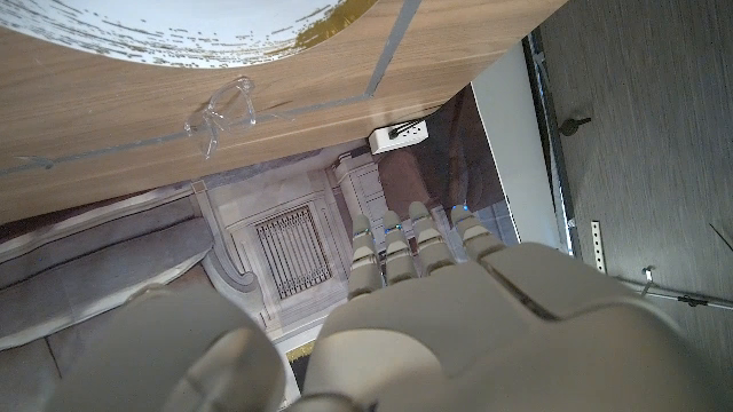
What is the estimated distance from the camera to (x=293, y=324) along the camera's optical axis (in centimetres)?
66.0

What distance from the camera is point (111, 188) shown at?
0.518 meters

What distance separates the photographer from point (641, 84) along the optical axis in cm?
120.7

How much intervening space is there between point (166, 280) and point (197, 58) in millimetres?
576

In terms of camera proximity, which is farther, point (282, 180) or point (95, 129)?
point (282, 180)

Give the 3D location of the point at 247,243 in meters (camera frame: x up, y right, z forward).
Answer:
(-0.068, -0.292, 0.646)

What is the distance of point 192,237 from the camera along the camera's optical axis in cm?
62.0

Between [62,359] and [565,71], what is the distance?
236.8 cm

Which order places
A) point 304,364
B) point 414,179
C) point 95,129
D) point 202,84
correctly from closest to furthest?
point 202,84, point 95,129, point 304,364, point 414,179

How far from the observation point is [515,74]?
5.664 feet

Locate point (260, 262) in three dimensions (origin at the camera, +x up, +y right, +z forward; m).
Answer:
(-0.114, -0.262, 0.651)

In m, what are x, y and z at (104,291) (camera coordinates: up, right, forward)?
(-0.158, -0.578, 0.570)

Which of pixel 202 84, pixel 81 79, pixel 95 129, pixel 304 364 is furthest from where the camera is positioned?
pixel 304 364

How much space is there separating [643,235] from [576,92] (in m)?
0.816

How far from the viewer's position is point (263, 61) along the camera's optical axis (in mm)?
235

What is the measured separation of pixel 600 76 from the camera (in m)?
1.356

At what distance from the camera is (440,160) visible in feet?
2.537

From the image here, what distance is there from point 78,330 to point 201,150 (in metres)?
0.491

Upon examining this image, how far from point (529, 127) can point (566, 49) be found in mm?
429

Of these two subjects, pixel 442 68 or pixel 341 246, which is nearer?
pixel 442 68

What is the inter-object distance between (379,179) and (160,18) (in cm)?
58.2

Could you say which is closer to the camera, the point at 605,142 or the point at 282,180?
the point at 282,180

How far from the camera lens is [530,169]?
5.771ft
